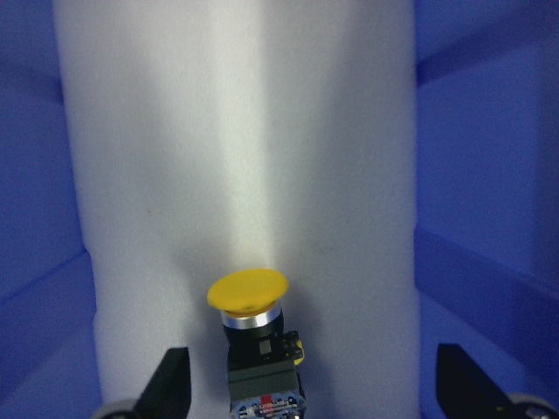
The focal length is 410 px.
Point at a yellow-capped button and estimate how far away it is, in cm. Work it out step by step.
Position in the image: (245, 292)
Edge pixels: (208, 299), (287, 286)
Apparent size = sqrt((287 - 208)^2 + (299 - 286)^2) = 80 px
Actual size: about 3.8 cm
Depth = focal length * actual size / apparent size = 410 * 3.8 / 80 = 19.5 cm
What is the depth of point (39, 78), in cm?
17.4
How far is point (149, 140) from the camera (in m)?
0.202
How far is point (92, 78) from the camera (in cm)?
19.5
